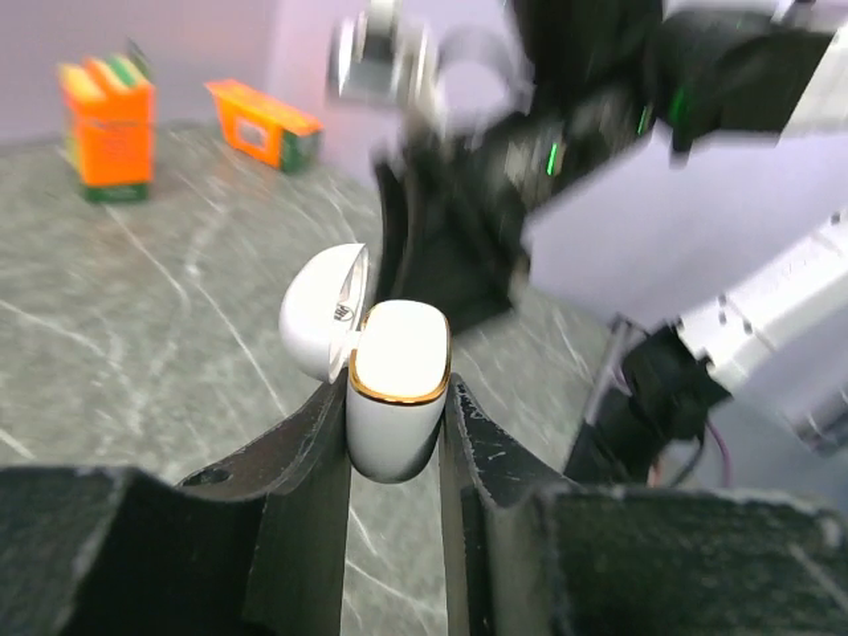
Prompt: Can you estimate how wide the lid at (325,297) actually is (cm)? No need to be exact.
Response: Roughly 2 centimetres.

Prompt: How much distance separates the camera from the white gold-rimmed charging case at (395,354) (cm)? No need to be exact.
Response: Roughly 12 centimetres.

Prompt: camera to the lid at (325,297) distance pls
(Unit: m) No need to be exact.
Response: Roughly 0.11 metres.

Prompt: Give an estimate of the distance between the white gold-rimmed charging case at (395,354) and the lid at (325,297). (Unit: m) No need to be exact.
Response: Roughly 0.02 metres.

